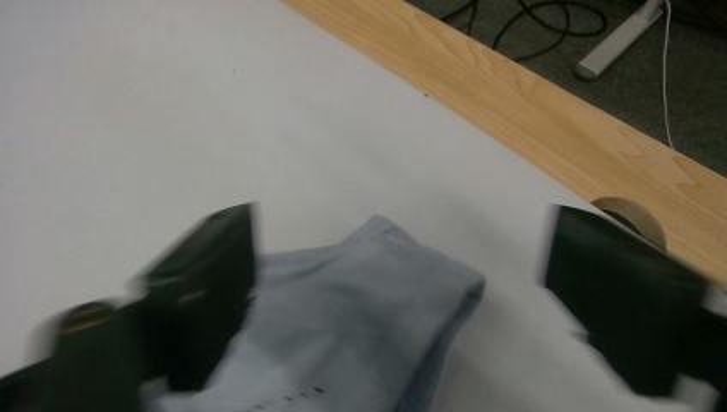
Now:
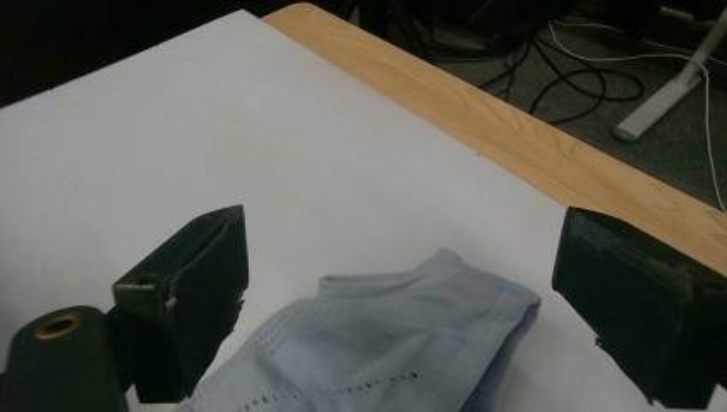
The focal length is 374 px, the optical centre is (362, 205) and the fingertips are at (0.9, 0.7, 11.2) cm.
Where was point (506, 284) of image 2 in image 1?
[442, 262]
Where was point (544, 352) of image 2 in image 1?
[491, 335]
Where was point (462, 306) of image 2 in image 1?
[383, 294]
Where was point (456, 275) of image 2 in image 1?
[380, 254]
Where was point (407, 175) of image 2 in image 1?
[339, 122]
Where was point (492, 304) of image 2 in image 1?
[421, 292]
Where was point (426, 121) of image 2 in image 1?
[364, 54]
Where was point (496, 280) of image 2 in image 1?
[428, 258]
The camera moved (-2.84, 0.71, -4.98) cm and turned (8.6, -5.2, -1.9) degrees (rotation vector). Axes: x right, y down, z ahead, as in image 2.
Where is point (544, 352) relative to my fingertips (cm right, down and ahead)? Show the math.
In image 1: (491, 335)
Lens distortion: small
Corrected for the turn = (491, 335) rotated by (-8.6, 5.2, 1.9) degrees = (535, 414)
Parallax in y = 414 − 352 = 62 px
Pixels from centre = 414 − 205 = 209 px
Depth = (focal length × move down − pixels from centre × move ahead) / parallax = (374 × 0.71 − 209 × (-4.98)) / 62 = (265.54 − (-1040.82)) / 62 = 1306.36 / 62 = 21.1 cm
Right of the camera = (x − centre x) × depth / focal length = (544 − 362) × 21.1 / 374 = 10.3 cm
Down from the camera = (y − centre y) × depth / focal length = (352 − 205) × 21.1 / 374 = 8.3 cm
Offset = (right, down, depth) − fingertips = (10.3, 8.3, 21.1) − (0.9, 0.7, 11.2) = (9.4, 7.6, 9.9) cm
Would closing now pinch that exact spot? no
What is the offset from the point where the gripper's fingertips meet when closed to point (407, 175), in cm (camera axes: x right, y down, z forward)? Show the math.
In image 1: (339, 122)
Lens distortion: small
Corrected for the turn = (339, 122) rotated by (-8.6, 5.2, 1.9) degrees = (375, 179)
Parallax in x = 375 − 407 = -32 px
Pixels from centre = 375 − 362 = 13 px
Depth = (focal length × move right − pixels from centre × move ahead) / parallax = (374 × (-2.84) − 13 × (-4.98)) / (-32) = (-1062.16 − (-64.74)) / (-32) = -997.42 / (-32) = 31.2 cm
Right of the camera = (x − centre x) × depth / focal length = (407 − 362) × 31.2 / 374 = 3.8 cm
Down from the camera = (y − centre y) × depth / focal length = (175 − 205) × 31.2 / 374 = -2.5 cm
Offset = (right, down, depth) − fingertips = (3.8, -2.5, 31.2) − (0.9, 0.7, 11.2) = (2.9, -3.2, 20.0) cm
Would closing now pinch that exact spot? no
